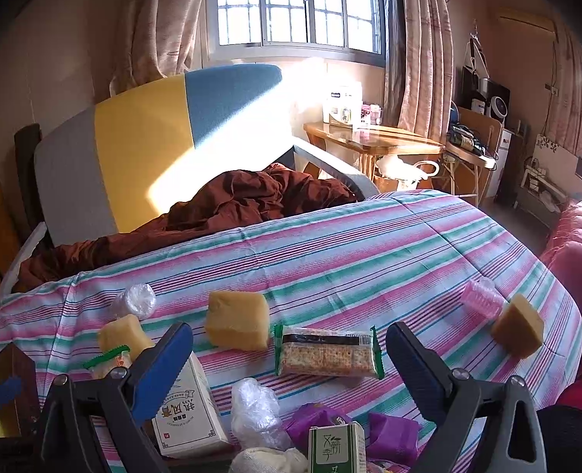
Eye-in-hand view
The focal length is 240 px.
Tell me how far into the scene pixel (446,266) sits, measured from the camera. Answer in centimetres. Roughly is fine. Answer: 32
dist pixel (310,115) to pixel (128,299)? Answer in centimetres. Roughly is fine. Answer: 122
What's the camera's distance to pixel (128,299)? Answer in centimetres. Roughly is fine. Answer: 24
Give me the range from the camera to pixel (383,141). Answer in centimetres. Roughly is fine. Answer: 87
Guess how far pixel (348,347) is from the lens. Answer in centimetres. Roughly is fine. Answer: 21
What is the distance between the camera and pixel (310,115)? Answer in centimetres. Roughly is fine. Answer: 116
